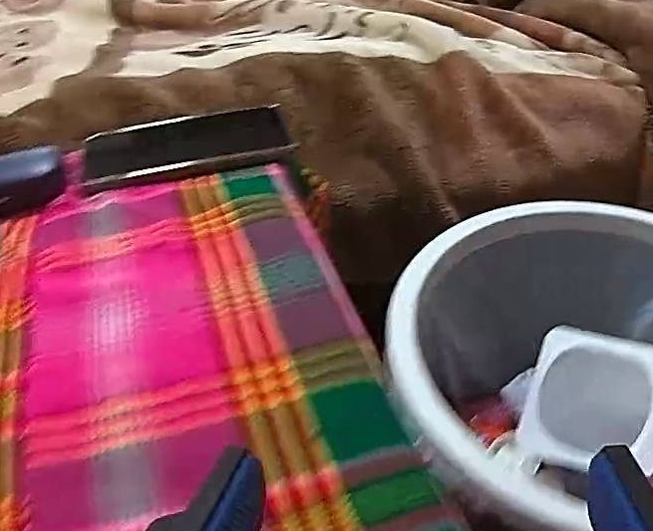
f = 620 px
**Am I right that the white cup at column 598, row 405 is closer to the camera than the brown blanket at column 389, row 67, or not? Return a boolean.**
true

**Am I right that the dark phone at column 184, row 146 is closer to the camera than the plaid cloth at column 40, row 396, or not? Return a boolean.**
false

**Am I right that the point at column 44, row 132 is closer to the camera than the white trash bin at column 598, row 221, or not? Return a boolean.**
false

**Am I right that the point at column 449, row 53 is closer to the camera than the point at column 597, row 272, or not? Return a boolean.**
false

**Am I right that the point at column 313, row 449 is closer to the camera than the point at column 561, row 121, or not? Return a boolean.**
true

